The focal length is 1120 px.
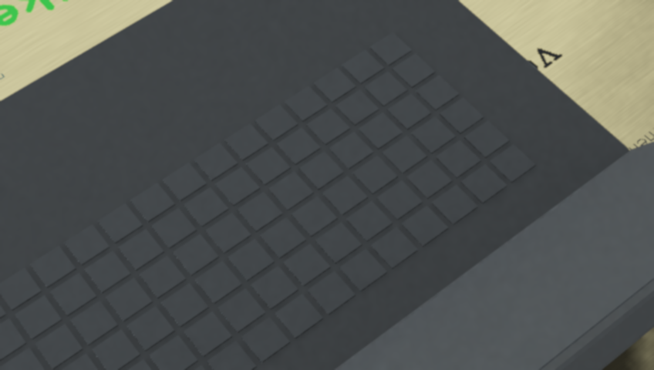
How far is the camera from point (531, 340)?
33.9cm

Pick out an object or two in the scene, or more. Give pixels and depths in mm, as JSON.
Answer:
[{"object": "laptop", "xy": [316, 200], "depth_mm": 550}]

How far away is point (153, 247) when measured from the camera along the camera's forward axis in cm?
54.0

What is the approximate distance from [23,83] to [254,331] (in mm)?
207

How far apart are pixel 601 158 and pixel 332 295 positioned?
0.153m

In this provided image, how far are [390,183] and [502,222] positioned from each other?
58 mm

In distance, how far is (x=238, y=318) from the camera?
1.697ft

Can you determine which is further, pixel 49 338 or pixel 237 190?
pixel 237 190

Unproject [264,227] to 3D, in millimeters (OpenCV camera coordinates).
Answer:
(-30, 20, 544)

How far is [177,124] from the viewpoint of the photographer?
580mm

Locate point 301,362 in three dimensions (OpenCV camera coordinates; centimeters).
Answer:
(-1.2, 8.0, 50.5)

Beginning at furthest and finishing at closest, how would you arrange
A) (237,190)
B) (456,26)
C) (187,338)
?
(456,26)
(237,190)
(187,338)

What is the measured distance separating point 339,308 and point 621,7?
24.6 cm

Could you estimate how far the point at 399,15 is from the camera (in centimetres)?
61.2

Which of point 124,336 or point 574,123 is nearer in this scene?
point 124,336

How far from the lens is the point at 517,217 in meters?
0.541

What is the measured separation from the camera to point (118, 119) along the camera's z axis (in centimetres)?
58.3

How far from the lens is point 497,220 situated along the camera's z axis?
54.0 cm
